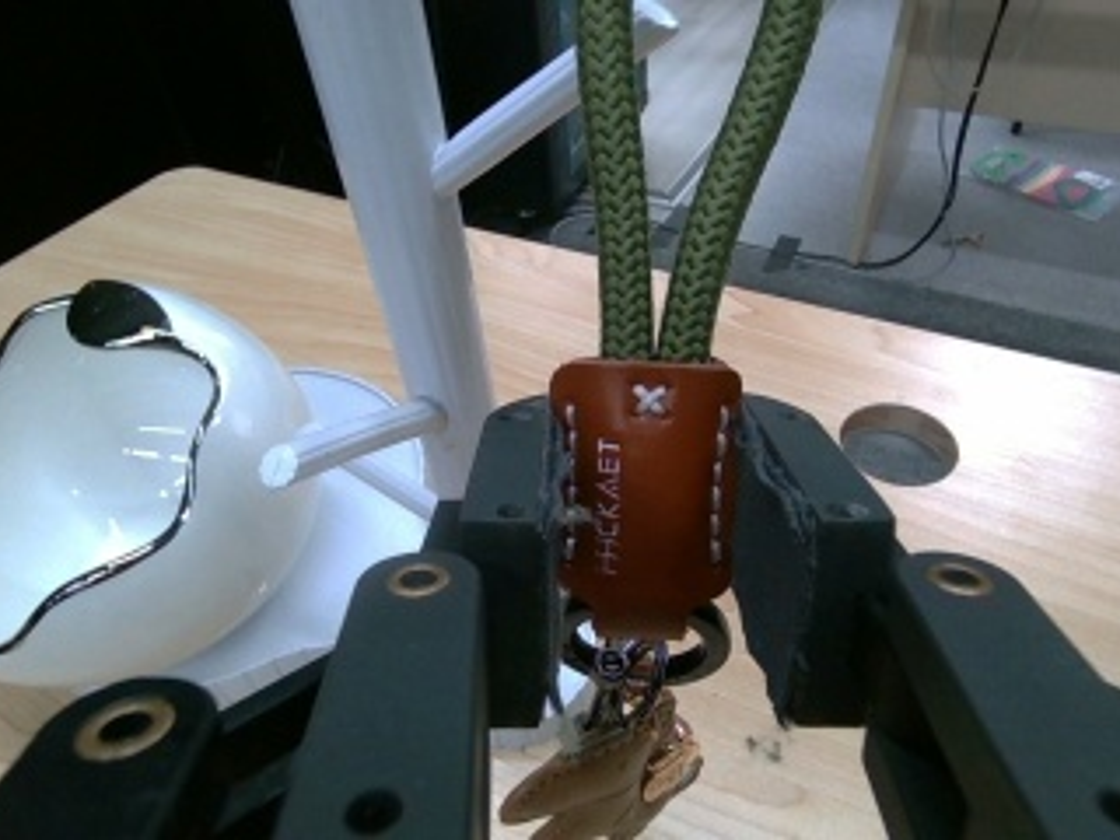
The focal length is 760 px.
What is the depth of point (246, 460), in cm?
22.8
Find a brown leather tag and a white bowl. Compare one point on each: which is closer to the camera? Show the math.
Brown leather tag: at (642, 411), depth ≈ 9.3 cm
White bowl: at (92, 533), depth ≈ 29.6 cm
Depths: 9.3 < 29.6
Answer: brown leather tag
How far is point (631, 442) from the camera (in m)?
0.094
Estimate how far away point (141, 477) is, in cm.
29.7
